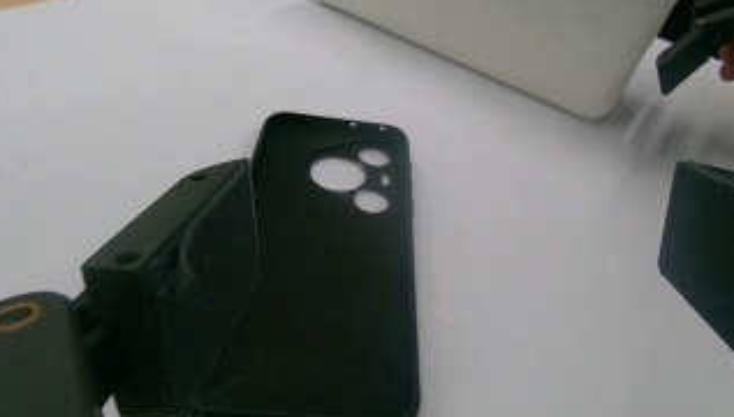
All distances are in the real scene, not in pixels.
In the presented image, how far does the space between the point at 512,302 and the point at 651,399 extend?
6.5 cm

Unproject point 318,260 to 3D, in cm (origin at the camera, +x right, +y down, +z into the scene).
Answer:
(-2.0, 2.2, 21.9)

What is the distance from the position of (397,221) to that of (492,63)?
178 millimetres

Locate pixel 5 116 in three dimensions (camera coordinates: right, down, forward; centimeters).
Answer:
(-17.9, -4.6, 26.1)

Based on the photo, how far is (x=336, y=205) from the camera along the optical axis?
0.245 metres

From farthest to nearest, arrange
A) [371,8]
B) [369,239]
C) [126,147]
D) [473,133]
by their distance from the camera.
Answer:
1. [371,8]
2. [473,133]
3. [126,147]
4. [369,239]

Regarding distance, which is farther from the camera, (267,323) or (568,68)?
(568,68)

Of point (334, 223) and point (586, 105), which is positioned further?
point (586, 105)

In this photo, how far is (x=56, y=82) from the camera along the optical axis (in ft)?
0.944

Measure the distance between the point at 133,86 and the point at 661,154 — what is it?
1.107 ft

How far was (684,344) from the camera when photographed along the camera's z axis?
0.705 ft

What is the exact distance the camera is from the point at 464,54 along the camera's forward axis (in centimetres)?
36.5

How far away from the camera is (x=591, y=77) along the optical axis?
321mm

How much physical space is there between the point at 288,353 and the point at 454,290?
0.076 m

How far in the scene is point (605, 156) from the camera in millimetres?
315

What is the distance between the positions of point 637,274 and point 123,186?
9.81 inches

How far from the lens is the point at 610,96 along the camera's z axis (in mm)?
326

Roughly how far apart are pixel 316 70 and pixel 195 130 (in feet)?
0.327

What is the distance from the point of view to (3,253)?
204 millimetres

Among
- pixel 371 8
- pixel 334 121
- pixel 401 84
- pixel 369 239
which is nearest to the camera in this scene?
pixel 369 239

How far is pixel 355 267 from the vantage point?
0.715 ft

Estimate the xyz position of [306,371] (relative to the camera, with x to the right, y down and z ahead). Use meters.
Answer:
(-0.021, 0.057, 0.181)

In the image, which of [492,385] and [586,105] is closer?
[492,385]
